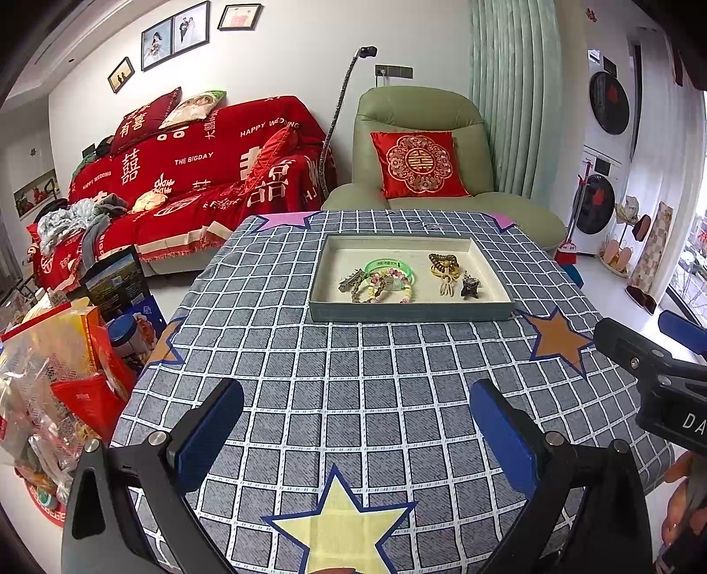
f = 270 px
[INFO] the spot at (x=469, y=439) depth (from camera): 233 mm
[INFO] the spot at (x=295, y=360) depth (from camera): 322 mm
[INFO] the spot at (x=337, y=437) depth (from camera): 244 mm
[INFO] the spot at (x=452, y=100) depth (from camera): 1160 mm
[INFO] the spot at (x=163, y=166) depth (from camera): 1371 mm
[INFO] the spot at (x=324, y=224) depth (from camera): 631 mm
